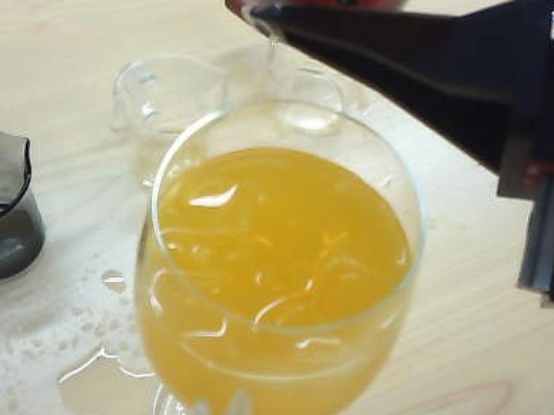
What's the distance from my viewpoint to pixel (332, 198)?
Somewhere near 178 mm.

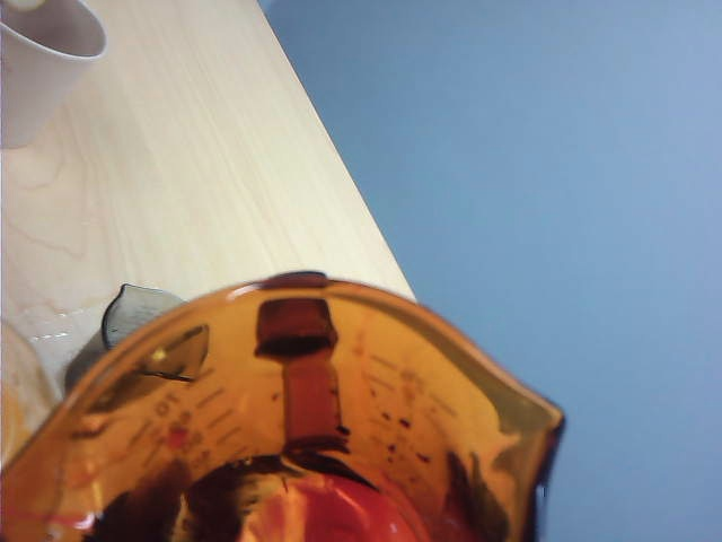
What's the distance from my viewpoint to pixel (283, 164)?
Somewhere near 579 mm.

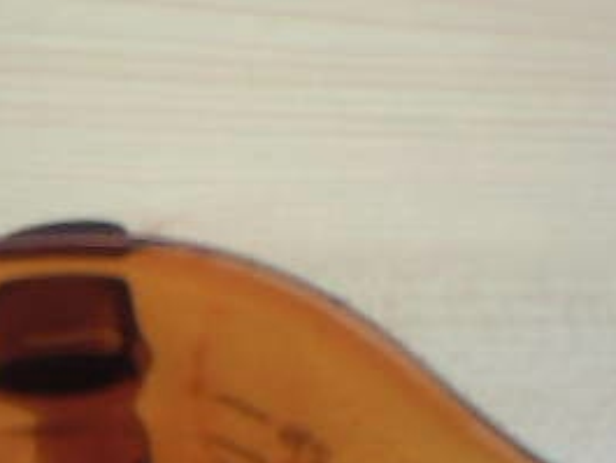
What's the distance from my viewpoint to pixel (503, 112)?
Somewhere near 199 mm.

